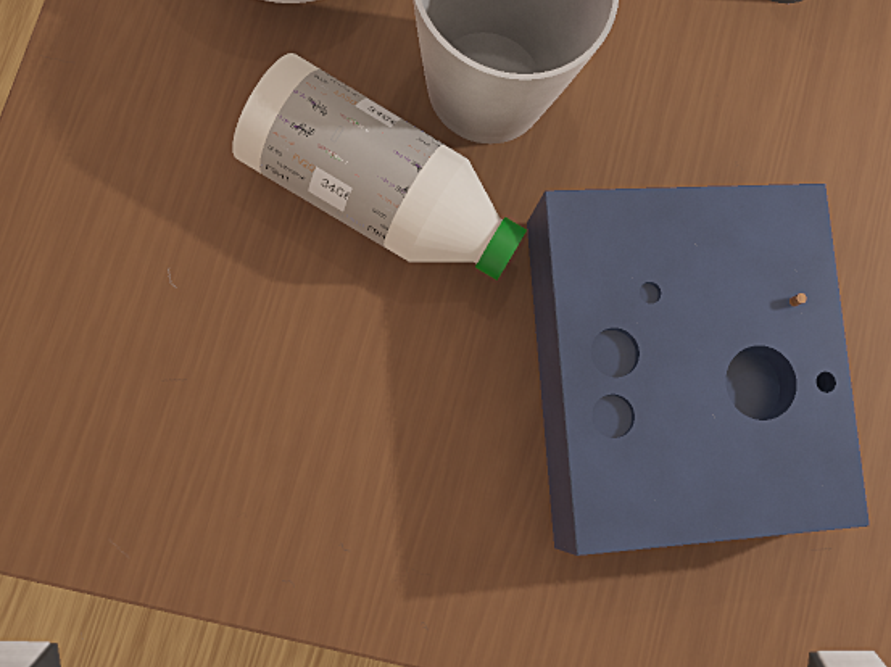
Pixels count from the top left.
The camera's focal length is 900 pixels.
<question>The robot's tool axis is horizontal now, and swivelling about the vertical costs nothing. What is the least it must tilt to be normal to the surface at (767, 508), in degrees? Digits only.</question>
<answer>90</answer>
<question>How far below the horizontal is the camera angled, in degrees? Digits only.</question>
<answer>79</answer>
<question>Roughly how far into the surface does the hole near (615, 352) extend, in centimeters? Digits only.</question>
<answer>0.6</answer>
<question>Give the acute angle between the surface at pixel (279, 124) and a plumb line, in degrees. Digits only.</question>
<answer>65</answer>
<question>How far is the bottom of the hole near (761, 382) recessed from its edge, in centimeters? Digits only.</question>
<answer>1.9</answer>
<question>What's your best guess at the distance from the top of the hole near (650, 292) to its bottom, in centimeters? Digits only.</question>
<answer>0.4</answer>
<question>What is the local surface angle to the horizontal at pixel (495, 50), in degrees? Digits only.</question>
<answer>0</answer>
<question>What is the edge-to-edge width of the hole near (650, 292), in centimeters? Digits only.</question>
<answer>1.1</answer>
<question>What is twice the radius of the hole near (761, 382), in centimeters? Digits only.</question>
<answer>3.7</answer>
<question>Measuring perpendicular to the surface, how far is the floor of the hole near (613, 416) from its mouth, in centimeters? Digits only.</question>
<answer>0.5</answer>
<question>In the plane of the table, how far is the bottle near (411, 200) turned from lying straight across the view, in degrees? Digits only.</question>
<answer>30</answer>
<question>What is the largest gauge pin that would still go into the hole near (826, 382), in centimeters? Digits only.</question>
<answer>1.1</answer>
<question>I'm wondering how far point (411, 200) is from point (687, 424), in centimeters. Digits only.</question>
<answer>17.0</answer>
